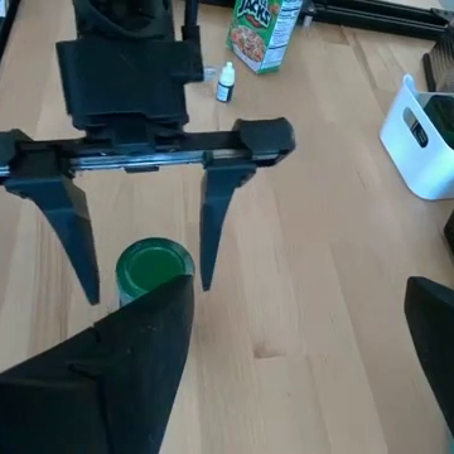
Query: My fingers vs the jar seen at (154, 267): how far apart, left to right, in meters? Count left as positive.
Result: 0.074
Query: Along the line the hand is pointing, how far ahead of the fingertips does the jar seen at (154, 267) lie, in meters?
Result: 0.116
